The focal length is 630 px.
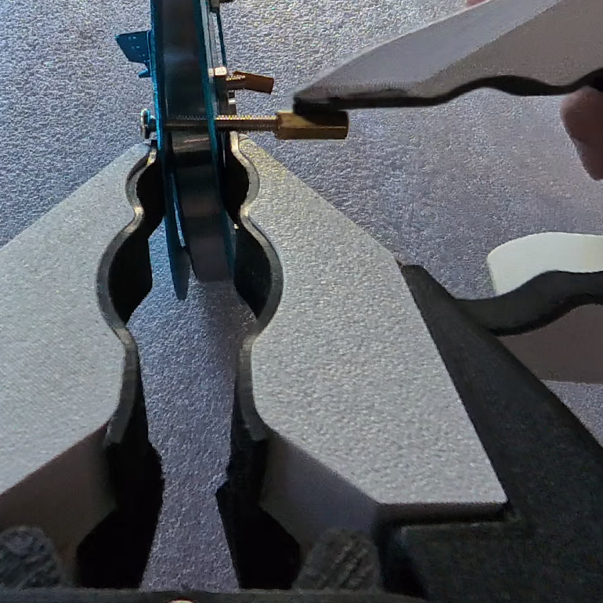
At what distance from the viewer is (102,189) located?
107 mm

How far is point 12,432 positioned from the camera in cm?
7.0

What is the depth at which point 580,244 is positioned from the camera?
17.9 cm

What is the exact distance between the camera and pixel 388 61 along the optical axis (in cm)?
12.4

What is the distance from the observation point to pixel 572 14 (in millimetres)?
119

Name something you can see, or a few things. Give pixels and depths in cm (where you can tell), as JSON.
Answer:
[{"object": "blue disc assembly", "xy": [184, 21], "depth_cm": 11.2}, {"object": "grey foam mat", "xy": [384, 21]}]

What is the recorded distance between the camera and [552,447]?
7.8 cm

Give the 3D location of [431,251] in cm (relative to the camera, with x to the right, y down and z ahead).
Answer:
(4.3, -2.0, 23.4)

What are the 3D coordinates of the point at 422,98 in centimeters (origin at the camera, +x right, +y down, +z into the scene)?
(2.2, -4.0, 12.3)

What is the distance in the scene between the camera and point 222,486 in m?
0.177

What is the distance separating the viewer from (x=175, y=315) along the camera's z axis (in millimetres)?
200
